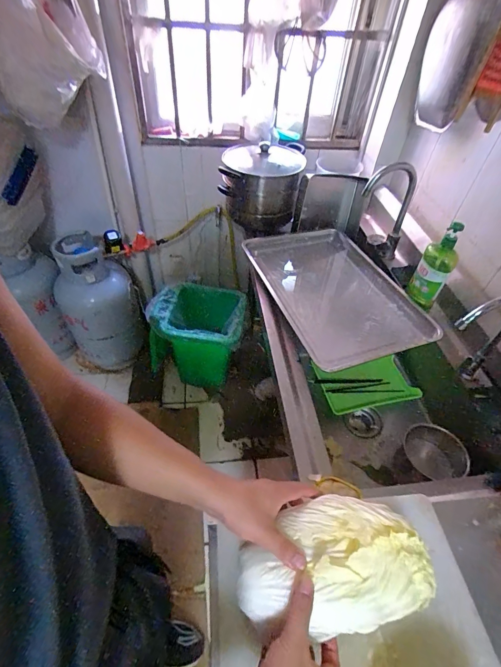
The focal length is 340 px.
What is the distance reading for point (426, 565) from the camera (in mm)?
417

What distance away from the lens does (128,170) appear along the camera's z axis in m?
1.494

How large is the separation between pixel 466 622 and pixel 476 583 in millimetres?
57

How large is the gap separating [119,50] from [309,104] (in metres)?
0.768

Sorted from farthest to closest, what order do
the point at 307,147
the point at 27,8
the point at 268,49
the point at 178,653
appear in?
the point at 307,147, the point at 268,49, the point at 178,653, the point at 27,8

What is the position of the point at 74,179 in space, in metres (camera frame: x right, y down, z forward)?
(-0.781, -0.684, 1.513)

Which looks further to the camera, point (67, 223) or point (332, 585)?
point (67, 223)

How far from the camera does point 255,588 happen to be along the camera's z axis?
0.390 meters

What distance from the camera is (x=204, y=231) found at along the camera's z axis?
67.90 inches

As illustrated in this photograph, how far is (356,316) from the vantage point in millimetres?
1021

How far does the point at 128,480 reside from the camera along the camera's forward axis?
41.3cm

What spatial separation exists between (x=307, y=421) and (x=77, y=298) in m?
1.130

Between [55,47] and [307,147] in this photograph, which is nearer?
[55,47]

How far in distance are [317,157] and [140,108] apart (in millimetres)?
758

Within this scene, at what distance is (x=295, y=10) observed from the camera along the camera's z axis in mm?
1280

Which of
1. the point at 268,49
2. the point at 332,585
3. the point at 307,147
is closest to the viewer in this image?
the point at 332,585

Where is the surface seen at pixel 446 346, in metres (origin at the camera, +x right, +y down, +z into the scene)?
(0.553, 0.036, 0.962)

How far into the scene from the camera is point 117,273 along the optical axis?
1458mm

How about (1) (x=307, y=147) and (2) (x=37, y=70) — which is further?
(1) (x=307, y=147)

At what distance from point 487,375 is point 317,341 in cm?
42.9

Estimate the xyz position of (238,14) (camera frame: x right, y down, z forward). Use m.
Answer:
(-0.046, -1.221, 1.304)

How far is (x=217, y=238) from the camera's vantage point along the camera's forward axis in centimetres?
174.2

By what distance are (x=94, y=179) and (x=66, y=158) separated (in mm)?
129
